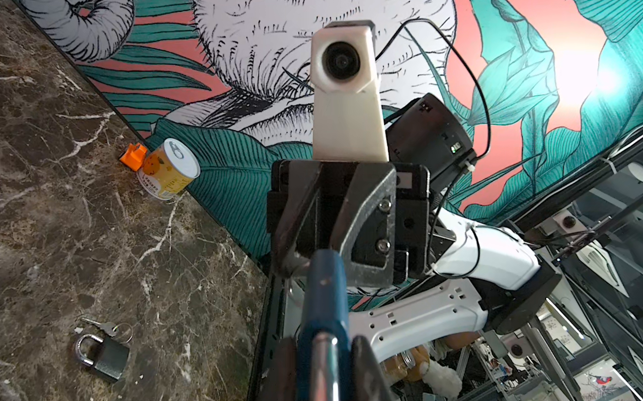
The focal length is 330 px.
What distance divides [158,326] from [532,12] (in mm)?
783

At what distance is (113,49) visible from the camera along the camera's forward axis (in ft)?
1.975

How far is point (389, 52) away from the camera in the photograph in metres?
0.617

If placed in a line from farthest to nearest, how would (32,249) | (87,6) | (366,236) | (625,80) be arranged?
1. (625,80)
2. (87,6)
3. (32,249)
4. (366,236)

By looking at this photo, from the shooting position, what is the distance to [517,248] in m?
0.412

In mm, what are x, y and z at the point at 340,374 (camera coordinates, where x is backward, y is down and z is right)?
(-80, 36, 4)

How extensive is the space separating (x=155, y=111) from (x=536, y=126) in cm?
78.8

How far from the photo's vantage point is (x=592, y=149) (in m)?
0.725

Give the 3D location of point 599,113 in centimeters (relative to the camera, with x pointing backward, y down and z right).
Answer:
(-69.1, -17.6, 59.2)

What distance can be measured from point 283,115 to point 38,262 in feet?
1.446

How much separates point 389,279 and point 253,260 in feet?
1.809

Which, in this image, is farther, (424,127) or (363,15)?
(363,15)

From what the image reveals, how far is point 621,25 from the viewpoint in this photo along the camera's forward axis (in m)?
0.616

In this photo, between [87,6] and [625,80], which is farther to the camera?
[625,80]

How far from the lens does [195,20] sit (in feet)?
1.930

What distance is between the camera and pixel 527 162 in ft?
2.388

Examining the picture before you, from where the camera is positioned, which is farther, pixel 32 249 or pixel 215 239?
pixel 215 239

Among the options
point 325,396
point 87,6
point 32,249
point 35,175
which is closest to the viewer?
point 325,396

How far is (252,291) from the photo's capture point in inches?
24.95

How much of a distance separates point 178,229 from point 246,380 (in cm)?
23.7

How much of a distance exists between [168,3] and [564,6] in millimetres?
739

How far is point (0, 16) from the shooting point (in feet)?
1.500

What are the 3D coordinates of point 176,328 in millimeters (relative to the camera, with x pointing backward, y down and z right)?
(-444, 150, -185)
